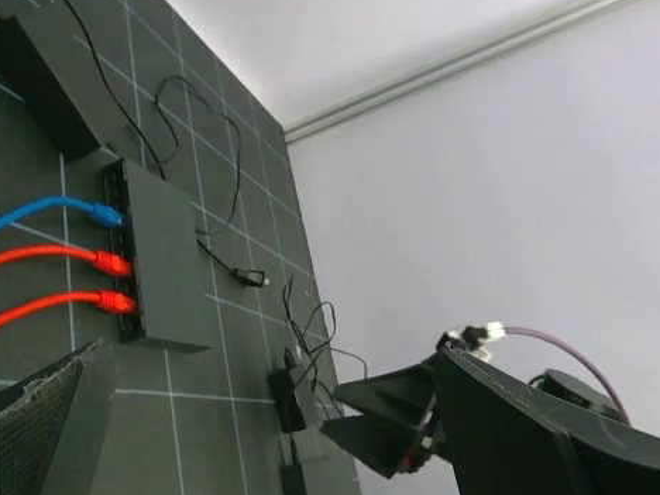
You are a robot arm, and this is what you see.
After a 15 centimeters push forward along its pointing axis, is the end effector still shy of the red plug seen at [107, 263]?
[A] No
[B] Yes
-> B
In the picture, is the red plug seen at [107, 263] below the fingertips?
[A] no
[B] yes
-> A
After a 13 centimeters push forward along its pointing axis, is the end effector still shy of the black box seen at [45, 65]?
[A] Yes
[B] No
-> A
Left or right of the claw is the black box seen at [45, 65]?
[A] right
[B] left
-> B
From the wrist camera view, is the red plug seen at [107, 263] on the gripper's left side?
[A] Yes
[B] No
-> A
